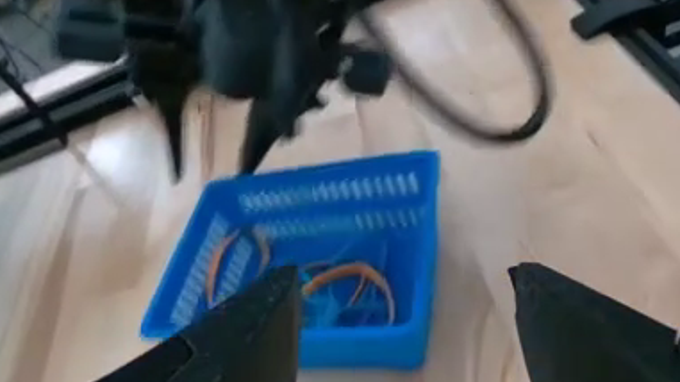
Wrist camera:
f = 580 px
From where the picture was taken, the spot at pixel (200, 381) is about 64 mm away.
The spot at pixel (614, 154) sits 339 mm from the camera.
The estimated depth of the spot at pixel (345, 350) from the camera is 280 mm.
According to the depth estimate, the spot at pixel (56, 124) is 626 mm from the camera.
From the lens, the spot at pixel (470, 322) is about 299 mm away.
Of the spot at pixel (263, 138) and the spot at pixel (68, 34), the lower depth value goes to the spot at pixel (68, 34).
